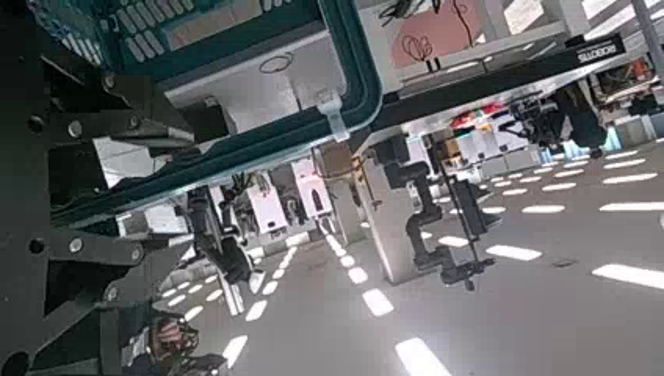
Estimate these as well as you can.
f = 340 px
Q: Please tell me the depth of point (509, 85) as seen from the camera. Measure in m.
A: Around 1.426 meters
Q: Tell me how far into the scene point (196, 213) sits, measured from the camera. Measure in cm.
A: Around 233.6 centimeters
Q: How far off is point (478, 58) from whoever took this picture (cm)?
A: Around 149.6 centimeters
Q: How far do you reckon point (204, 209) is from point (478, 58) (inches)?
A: Around 74.6 inches
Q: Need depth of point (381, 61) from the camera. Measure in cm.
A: Around 137.3 centimeters
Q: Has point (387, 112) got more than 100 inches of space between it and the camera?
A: Nope
